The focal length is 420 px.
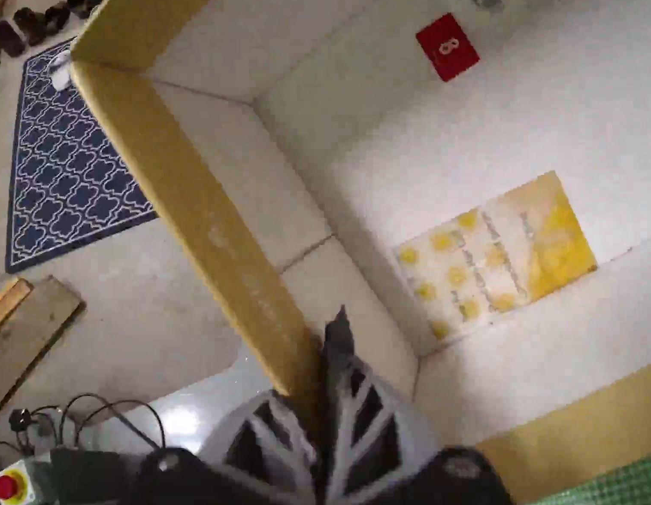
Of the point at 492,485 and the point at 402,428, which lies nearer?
the point at 492,485

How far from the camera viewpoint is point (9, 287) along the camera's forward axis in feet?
3.764

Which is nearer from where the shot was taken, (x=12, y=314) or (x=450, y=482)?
(x=450, y=482)

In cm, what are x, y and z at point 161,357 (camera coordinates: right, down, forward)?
(-44.0, 27.8, 108.2)

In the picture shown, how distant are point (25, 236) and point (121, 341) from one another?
0.581 meters

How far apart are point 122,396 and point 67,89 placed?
4.418ft

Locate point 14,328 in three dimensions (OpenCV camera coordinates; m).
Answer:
(-0.907, 0.219, 1.103)

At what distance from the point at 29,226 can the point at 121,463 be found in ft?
3.037

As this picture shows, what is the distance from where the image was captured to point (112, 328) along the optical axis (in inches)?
44.51

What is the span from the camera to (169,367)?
106.7 cm

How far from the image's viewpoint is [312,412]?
10.9 centimetres

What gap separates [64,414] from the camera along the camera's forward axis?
94.8cm

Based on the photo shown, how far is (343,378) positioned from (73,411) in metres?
1.179

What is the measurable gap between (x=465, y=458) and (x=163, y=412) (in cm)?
100.9

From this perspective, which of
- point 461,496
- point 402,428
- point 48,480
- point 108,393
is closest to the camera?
point 461,496

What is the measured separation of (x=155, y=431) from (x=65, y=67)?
1649 millimetres

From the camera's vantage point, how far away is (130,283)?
1193 mm

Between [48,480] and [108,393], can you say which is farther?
[108,393]

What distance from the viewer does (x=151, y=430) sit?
91.9cm

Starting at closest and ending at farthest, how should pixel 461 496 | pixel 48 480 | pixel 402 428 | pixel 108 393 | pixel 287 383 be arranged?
pixel 461 496 < pixel 402 428 < pixel 287 383 < pixel 48 480 < pixel 108 393

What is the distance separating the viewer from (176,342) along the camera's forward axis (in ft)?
3.602

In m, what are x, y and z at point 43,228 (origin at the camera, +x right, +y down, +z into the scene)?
(-0.952, -0.087, 1.316)

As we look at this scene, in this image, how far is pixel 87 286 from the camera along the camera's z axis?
3.940 feet
